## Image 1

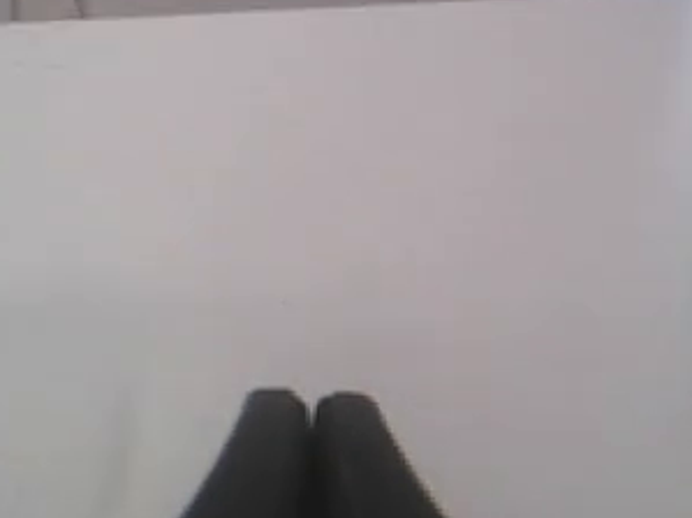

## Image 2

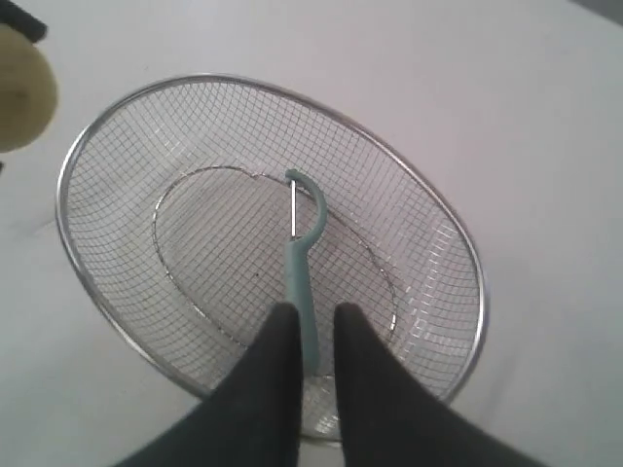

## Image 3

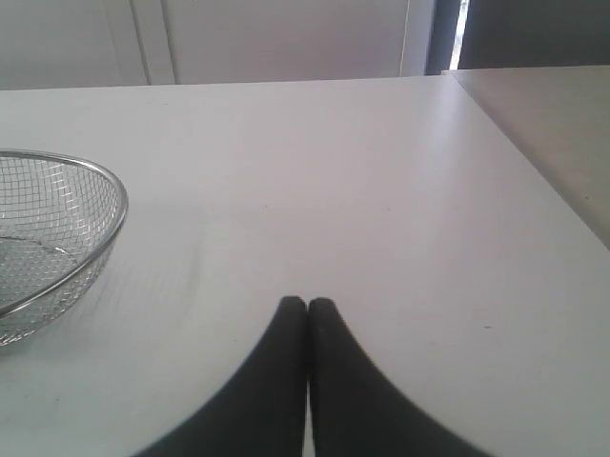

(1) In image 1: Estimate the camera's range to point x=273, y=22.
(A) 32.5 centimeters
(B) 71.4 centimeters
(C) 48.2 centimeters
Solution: B
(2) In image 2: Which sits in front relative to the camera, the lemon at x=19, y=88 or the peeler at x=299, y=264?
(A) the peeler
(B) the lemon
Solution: B
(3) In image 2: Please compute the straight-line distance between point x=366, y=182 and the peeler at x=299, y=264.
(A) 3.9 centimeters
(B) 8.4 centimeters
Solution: B
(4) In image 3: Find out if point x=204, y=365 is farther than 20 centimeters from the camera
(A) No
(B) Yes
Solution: B
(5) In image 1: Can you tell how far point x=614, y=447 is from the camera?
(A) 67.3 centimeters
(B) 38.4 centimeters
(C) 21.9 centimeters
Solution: B
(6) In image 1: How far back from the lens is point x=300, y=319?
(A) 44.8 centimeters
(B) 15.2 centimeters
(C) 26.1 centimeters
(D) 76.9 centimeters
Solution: A
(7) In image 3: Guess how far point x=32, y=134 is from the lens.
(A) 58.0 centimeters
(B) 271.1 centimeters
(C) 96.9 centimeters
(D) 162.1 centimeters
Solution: A
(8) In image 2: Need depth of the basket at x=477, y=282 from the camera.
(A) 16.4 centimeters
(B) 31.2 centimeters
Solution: B
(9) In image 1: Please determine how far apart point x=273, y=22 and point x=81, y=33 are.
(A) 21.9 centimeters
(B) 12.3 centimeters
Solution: B
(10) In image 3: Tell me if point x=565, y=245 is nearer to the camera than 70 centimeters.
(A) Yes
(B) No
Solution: A
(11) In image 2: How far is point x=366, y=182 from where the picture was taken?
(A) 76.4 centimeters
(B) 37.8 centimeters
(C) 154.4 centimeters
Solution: B
